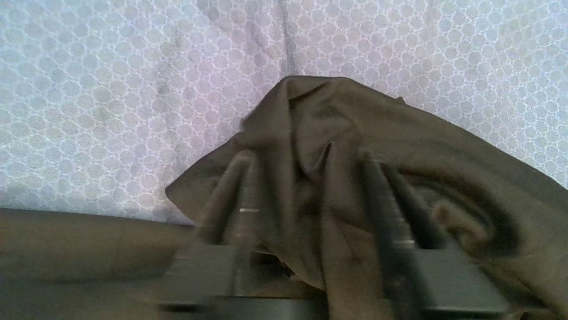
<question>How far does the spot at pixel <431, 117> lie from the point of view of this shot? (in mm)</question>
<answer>137 mm</answer>
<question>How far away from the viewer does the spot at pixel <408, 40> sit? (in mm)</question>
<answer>152 mm</answer>
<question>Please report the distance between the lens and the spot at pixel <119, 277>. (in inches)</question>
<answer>5.0 in</answer>
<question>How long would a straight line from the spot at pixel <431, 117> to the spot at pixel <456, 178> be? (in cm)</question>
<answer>3.2 cm</answer>
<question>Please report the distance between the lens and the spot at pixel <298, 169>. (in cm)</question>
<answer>12.0 cm</answer>
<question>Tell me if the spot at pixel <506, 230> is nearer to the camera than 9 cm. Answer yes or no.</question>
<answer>no</answer>
